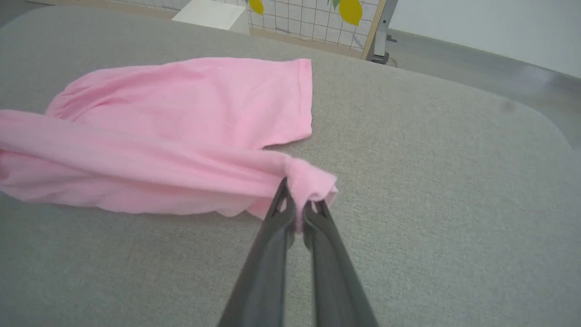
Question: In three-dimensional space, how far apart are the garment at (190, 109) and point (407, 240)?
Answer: 287 mm.

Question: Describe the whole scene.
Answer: A dark gripper reaches in from the bottom of the view and holds part of a pink cloth over a grey surface with rounded corners. The cloth stretches off to the left. Behind the surface there is a white wire grid with yellow shapes on it, next to a pale floor.

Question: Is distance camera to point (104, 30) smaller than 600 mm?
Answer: Yes.

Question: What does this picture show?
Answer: It shows a gripper pinching a piece of pink fabric above a grey tabletop.

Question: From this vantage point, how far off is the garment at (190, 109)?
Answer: 279 mm.

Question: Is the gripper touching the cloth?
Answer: Yes, it is.

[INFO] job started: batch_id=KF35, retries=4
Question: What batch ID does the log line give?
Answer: The batch ID is KF35.

